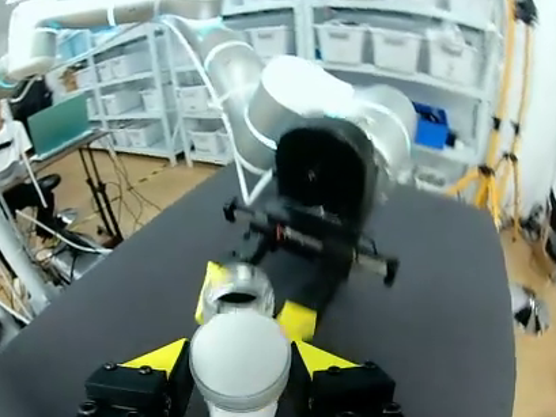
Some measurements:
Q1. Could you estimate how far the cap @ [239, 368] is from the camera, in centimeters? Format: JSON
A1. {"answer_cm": 8.5}

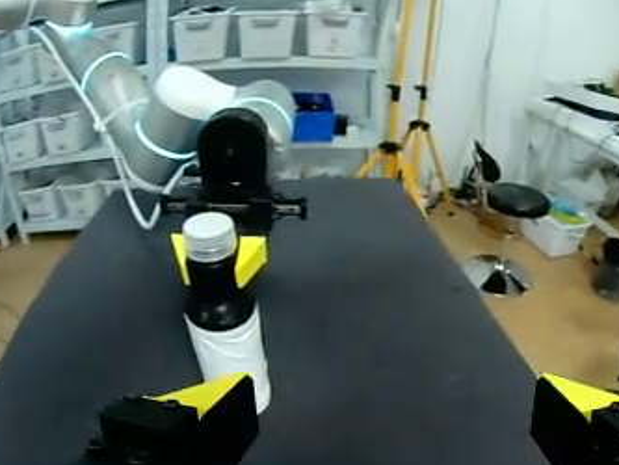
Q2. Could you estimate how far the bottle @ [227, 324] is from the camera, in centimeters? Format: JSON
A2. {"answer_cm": 29.4}

